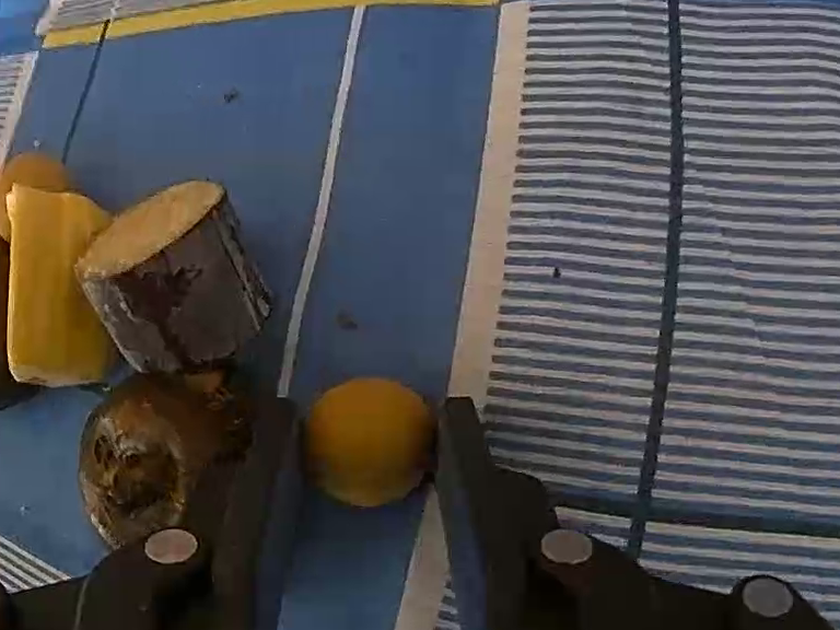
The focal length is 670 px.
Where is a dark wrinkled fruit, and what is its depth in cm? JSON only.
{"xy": [151, 455], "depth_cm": 12.1}
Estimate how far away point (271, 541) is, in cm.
8.5
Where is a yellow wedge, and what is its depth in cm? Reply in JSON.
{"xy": [49, 286], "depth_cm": 14.0}
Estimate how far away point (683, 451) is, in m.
0.10
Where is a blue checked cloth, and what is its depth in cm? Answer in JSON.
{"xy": [820, 187], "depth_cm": 10.7}
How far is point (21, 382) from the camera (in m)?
0.16
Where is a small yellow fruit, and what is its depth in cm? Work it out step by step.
Pixel: (366, 441)
Edge pixels: (370, 377), (370, 508)
Apparent span = 508 - 377 = 131 px
Real span ≈ 2.4 cm
Depth = focal length · real span / apparent span = 670 · 2.4 / 131 = 12.3 cm
